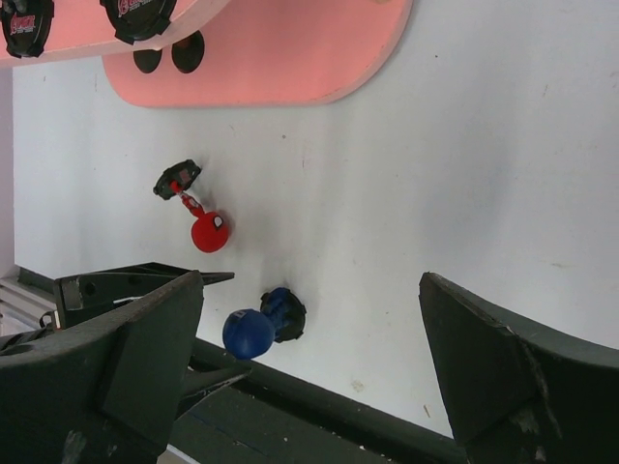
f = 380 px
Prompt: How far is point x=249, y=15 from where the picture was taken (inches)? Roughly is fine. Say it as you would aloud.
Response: Fourteen inches.

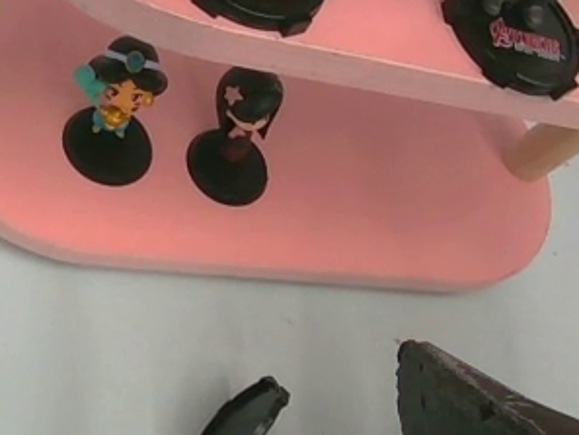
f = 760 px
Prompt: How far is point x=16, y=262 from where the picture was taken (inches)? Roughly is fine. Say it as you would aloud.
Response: Fourteen inches.

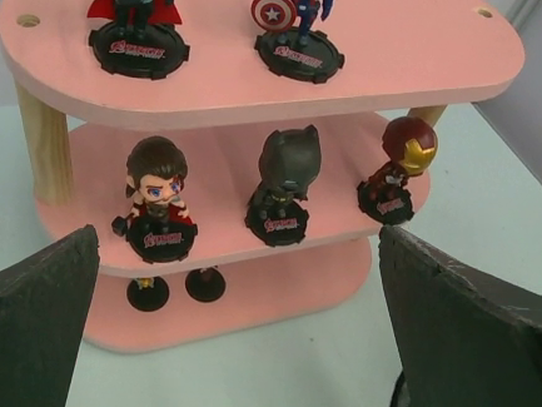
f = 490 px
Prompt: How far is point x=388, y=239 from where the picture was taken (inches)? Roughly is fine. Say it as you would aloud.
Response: Six inches.

